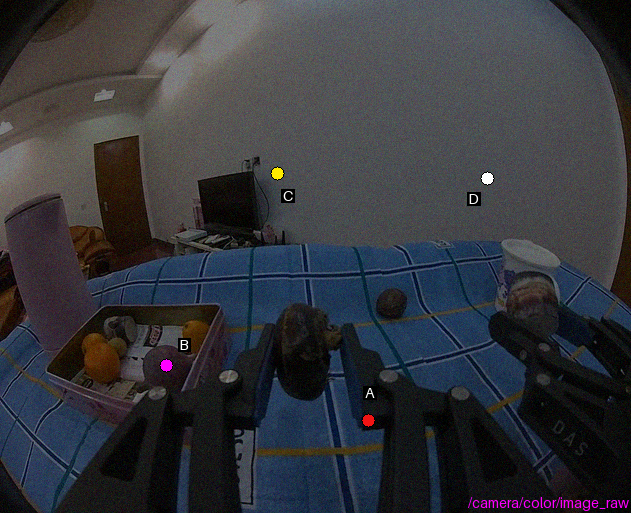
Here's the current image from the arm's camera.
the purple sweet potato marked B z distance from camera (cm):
16.5
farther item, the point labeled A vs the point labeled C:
point labeled C
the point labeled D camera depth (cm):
85.7
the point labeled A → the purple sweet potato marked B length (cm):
17.4
